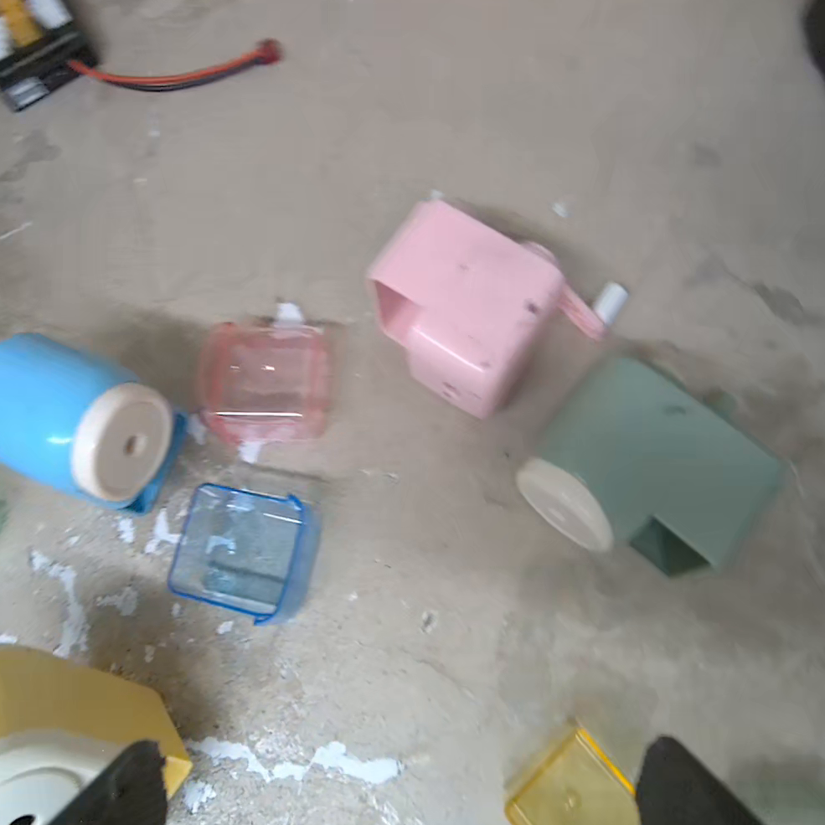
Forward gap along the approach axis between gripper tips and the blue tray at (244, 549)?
Something like 0.173 metres.
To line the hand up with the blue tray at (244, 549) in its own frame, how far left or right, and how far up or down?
The sideways and vertical offset from the gripper's axis to the blue tray at (244, 549) is 0.079 metres to the left and 0.083 metres down.
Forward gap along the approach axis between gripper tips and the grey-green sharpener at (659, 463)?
Something like 0.133 metres.
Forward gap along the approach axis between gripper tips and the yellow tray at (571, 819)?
Something like 0.089 metres.
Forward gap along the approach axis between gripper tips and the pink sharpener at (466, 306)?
Something like 0.187 metres.
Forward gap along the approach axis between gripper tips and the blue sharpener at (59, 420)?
Something like 0.142 metres.
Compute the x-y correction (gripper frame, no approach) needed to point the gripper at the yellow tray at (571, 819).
Aligning the claw with the yellow tray at (571, 819) in the tool frame takes 0.073 metres to the right and 0.152 metres down.
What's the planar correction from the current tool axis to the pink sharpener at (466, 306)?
The gripper should go 0.029 metres to the right and 0.030 metres up.
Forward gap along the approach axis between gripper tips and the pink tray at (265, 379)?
Something like 0.232 metres.
